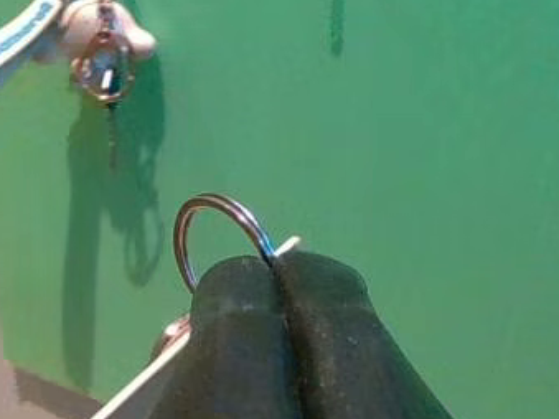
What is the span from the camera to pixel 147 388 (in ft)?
0.384

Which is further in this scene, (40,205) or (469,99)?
(40,205)

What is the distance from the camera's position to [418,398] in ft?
0.221

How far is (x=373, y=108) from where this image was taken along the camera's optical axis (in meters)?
0.262

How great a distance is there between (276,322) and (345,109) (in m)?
0.197

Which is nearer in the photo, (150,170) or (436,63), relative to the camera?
(436,63)

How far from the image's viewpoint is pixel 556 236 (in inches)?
10.27

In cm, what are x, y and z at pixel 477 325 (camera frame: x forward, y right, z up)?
(28.8, 8.2, -4.9)

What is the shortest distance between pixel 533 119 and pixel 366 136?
5.9cm

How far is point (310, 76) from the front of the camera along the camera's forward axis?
264 mm

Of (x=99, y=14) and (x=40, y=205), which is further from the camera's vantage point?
(x=40, y=205)

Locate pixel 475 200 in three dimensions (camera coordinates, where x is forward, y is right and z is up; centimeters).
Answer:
(26.5, 7.4, 0.3)

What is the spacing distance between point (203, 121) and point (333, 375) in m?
0.230

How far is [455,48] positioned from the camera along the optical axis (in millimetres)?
244

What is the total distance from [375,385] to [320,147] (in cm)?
21.4

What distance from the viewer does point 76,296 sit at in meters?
0.362

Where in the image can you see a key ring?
(218, 230)

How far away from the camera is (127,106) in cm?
29.7
